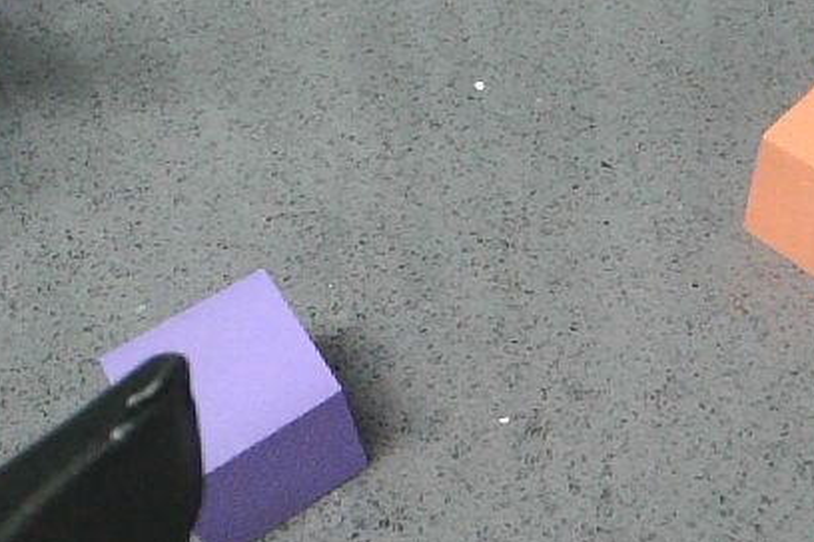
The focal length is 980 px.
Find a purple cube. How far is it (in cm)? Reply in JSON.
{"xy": [274, 419], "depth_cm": 31.3}
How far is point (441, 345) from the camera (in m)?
0.40
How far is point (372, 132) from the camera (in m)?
0.47
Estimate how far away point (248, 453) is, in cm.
30.9
